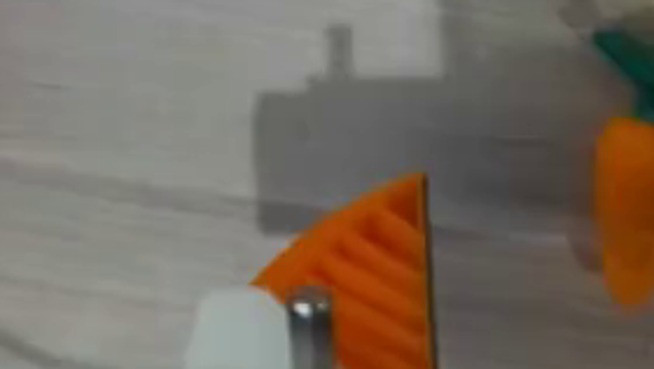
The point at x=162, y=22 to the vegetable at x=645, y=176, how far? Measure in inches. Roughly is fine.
I'd say 5 in.
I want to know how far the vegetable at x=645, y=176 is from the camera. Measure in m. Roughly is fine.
0.21 m, roughly.
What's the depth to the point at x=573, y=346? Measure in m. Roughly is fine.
That's 0.25 m.
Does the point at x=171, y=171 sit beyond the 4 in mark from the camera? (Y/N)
Y
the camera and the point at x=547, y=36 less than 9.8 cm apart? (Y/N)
N
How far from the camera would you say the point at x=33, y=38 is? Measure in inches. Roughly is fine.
Maybe 9 in.
